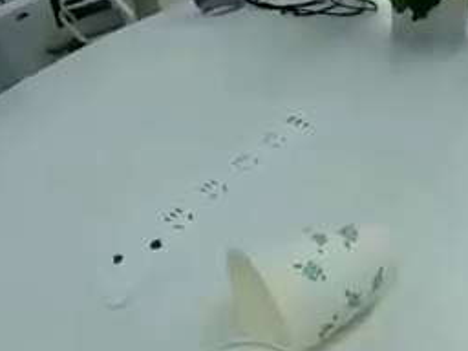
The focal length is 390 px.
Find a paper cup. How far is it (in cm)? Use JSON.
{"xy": [300, 291], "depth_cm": 18.9}
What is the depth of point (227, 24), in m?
0.675
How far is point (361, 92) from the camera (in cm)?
44.3
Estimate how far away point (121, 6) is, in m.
1.815
